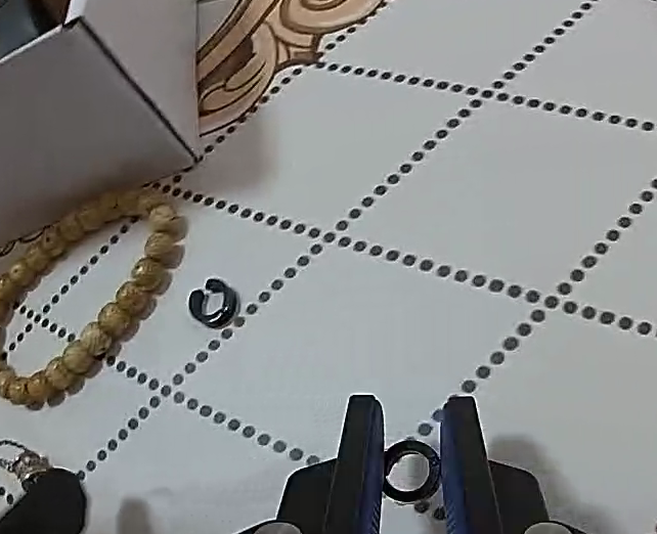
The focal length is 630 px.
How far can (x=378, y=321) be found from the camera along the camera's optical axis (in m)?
0.16

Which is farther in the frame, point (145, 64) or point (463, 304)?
point (145, 64)

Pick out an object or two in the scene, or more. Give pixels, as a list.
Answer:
- small ring [412,471]

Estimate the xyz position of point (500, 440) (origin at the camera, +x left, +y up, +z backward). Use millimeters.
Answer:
(-39, -41, -139)

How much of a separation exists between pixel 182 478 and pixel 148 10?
142 millimetres

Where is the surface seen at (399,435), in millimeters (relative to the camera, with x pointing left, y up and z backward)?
(-17, -41, -148)

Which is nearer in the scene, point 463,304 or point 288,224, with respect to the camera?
point 463,304

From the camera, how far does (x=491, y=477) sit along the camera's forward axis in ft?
0.30

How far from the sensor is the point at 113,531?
16.2cm

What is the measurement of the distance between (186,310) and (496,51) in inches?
4.86

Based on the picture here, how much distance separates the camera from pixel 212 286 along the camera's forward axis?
0.18m

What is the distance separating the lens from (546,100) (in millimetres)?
172

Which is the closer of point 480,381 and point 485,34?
point 480,381

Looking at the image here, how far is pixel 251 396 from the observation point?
0.17 m

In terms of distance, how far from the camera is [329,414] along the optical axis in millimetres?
156

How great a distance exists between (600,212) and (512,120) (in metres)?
0.04

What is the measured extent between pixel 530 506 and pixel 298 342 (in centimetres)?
9.2

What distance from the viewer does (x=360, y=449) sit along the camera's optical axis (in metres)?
0.10
